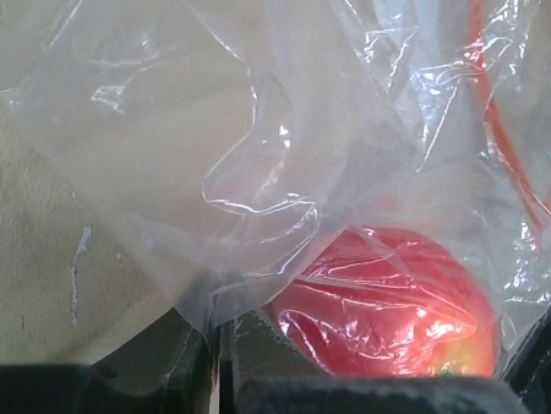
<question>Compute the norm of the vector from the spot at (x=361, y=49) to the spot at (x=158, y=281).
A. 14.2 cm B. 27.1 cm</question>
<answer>A</answer>
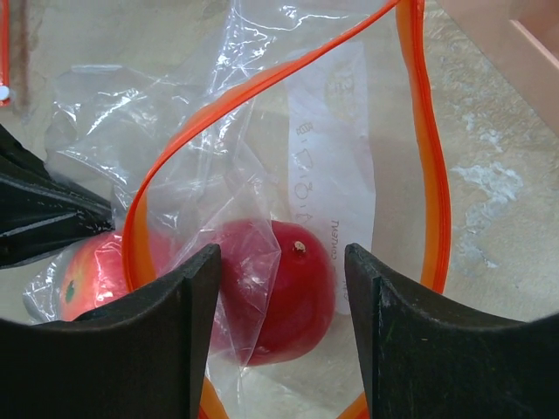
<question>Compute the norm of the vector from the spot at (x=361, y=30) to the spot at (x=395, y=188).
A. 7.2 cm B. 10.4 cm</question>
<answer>B</answer>
